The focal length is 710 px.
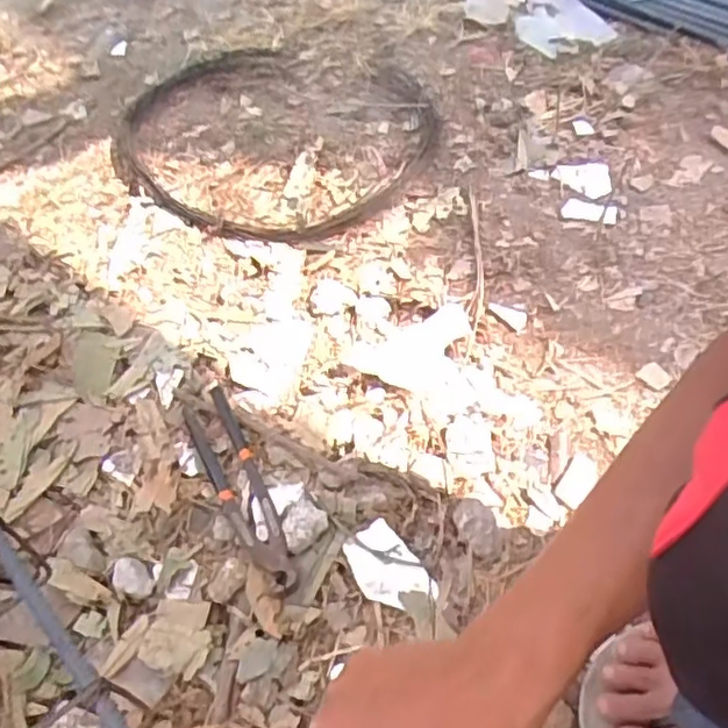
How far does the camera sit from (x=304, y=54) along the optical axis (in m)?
0.94

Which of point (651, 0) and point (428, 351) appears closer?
point (428, 351)

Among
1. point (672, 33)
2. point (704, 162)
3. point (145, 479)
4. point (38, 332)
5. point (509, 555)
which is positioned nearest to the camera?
point (509, 555)

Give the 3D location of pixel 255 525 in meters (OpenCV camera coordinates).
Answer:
(-0.094, 0.140, 0.616)

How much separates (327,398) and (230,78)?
19.36 inches

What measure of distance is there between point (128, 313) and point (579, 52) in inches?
26.28

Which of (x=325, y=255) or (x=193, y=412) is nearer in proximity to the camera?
(x=193, y=412)

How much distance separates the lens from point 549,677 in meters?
0.32

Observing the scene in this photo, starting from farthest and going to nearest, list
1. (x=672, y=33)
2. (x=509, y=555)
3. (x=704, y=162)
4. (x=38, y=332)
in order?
(x=672, y=33) > (x=704, y=162) > (x=38, y=332) > (x=509, y=555)

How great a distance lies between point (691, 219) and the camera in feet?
2.60

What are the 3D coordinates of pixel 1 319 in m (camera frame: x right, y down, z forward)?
(-0.384, -0.047, 0.752)

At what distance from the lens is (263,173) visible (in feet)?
2.83

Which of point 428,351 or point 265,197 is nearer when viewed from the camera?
point 428,351

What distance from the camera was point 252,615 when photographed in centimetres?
56.6

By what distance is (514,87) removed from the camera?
89.8cm

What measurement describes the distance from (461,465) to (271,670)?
0.760 feet

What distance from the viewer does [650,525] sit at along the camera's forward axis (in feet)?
1.10

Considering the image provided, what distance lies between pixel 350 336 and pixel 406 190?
203 mm

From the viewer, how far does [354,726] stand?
12.84 inches

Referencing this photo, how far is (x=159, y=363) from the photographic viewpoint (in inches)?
28.84

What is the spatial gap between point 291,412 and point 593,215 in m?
0.41

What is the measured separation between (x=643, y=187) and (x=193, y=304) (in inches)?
20.78

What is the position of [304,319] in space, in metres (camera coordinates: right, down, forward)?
(-0.063, -0.047, 0.753)
